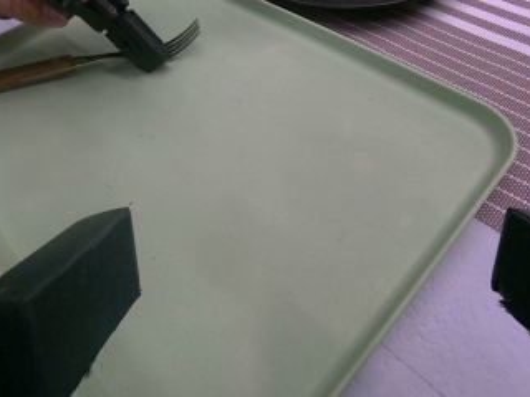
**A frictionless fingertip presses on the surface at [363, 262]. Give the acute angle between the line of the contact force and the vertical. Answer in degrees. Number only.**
1

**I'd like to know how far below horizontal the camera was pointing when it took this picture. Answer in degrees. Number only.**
57

